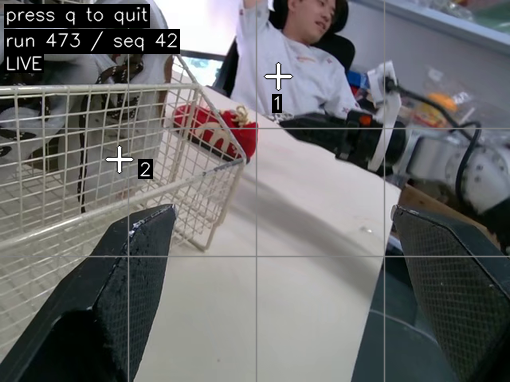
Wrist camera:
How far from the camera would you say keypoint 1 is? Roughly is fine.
1038 millimetres
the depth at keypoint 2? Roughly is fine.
241 millimetres
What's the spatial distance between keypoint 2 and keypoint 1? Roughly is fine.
887 millimetres
